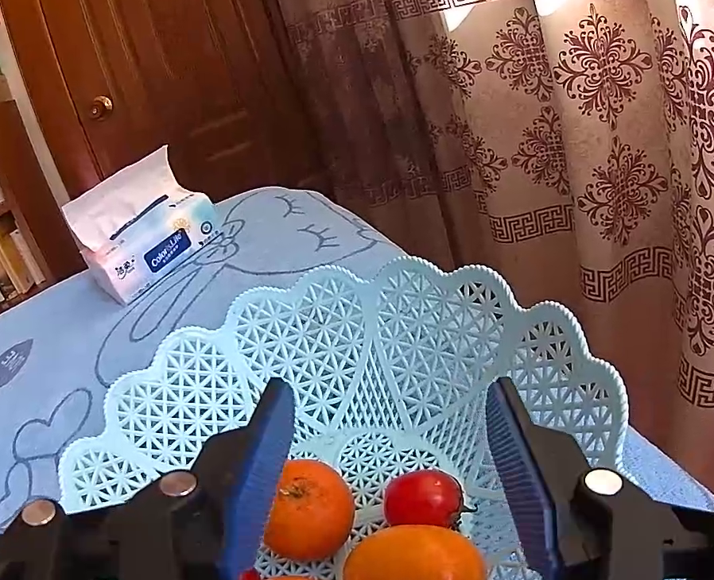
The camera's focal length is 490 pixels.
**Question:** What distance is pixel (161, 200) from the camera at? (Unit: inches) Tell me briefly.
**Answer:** 17.7 inches or so.

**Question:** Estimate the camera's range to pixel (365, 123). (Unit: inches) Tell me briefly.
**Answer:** Close to 39.9 inches.

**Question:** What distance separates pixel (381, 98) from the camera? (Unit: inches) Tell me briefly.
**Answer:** Roughly 38.4 inches.

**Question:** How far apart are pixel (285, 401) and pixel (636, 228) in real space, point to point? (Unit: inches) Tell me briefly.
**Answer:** Looks like 23.3 inches.

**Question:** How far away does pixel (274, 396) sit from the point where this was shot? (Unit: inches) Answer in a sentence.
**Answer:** It's 4.4 inches away.

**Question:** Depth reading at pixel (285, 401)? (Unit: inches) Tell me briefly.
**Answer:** Roughly 4.6 inches.

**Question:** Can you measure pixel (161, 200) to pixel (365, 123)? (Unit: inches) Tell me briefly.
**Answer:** 26.0 inches

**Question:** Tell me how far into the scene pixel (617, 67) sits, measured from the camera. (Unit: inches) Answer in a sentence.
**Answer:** Its depth is about 18.1 inches.

